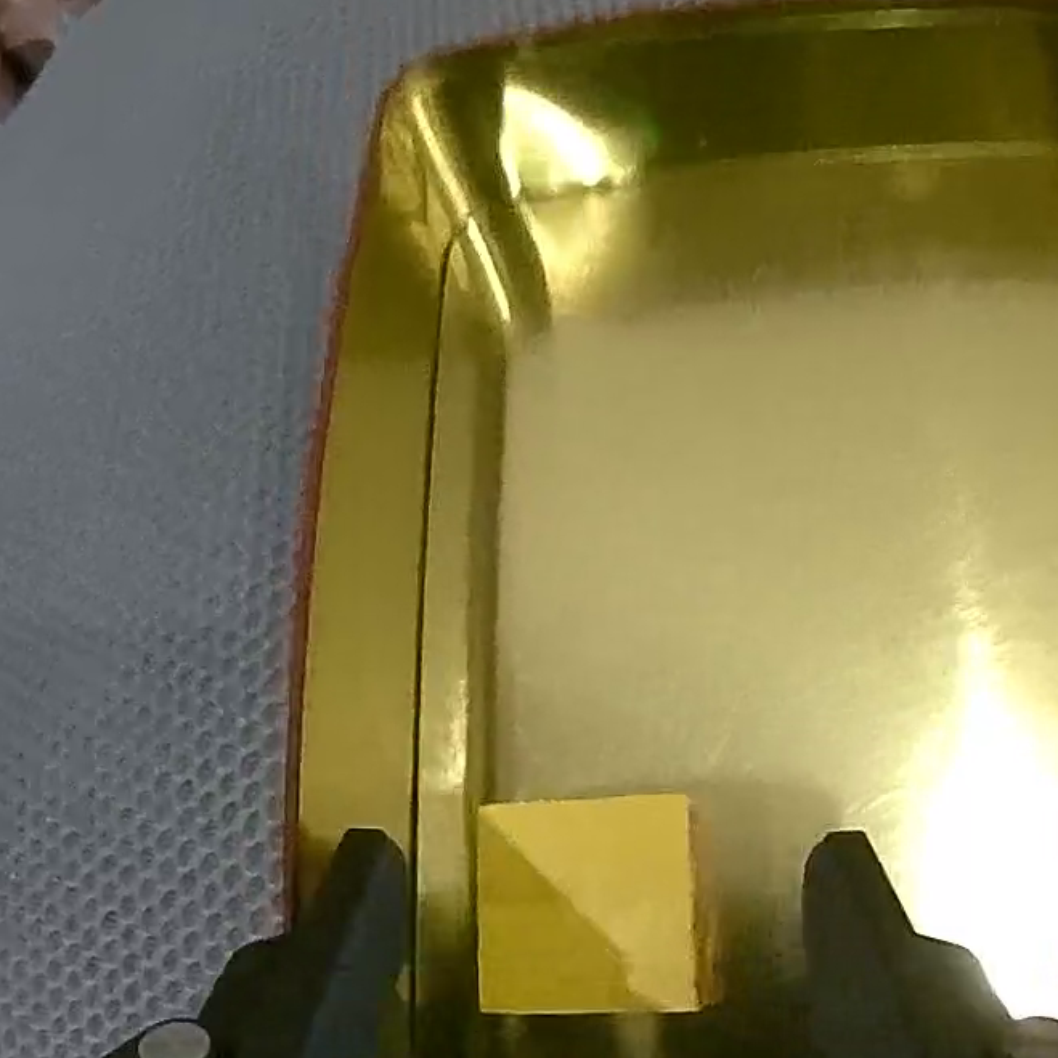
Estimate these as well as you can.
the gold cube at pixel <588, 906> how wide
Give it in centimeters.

about 3 centimeters

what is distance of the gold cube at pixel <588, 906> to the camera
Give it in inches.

about 5 inches

